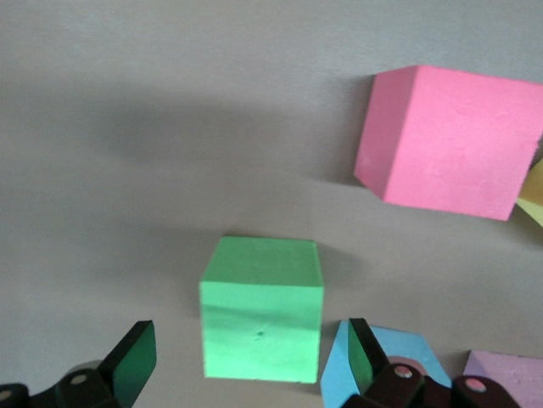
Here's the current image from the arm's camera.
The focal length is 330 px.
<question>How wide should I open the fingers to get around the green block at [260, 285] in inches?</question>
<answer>2.4 in.</answer>
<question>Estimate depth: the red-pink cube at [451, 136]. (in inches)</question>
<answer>5.5 in.</answer>
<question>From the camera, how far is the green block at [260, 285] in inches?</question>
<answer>6.5 in.</answer>
